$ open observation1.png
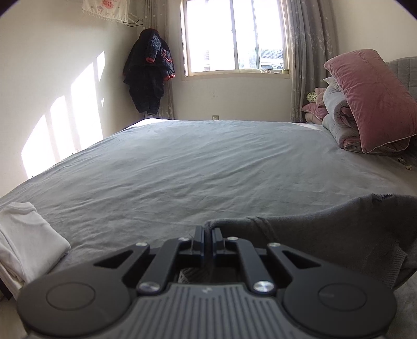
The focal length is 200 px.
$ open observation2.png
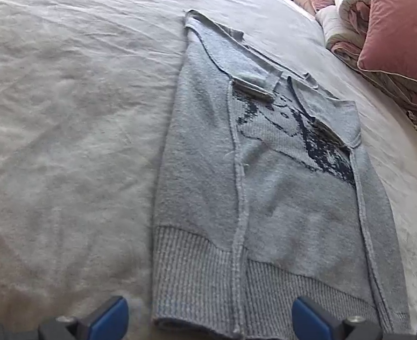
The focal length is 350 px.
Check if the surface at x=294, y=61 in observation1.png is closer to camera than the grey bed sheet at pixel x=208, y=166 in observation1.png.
No
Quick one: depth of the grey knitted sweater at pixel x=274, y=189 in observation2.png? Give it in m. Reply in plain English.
0.32 m, roughly.
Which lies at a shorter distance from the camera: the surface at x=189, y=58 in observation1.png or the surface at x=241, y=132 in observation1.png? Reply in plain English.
Pretty sure it's the surface at x=241, y=132 in observation1.png.
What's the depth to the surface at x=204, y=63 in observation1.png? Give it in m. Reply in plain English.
I'd say 2.29 m.
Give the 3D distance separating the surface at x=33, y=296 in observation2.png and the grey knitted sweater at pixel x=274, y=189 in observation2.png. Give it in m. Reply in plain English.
That's roughly 0.23 m.
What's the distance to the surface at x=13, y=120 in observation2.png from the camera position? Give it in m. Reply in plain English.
The camera is 0.22 m from the surface at x=13, y=120 in observation2.png.
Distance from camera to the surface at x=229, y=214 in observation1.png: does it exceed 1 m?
No
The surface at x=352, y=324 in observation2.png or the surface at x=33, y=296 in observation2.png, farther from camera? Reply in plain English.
I think the surface at x=33, y=296 in observation2.png.
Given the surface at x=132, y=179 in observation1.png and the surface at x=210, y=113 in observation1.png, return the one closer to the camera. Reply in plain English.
The surface at x=132, y=179 in observation1.png is closest.
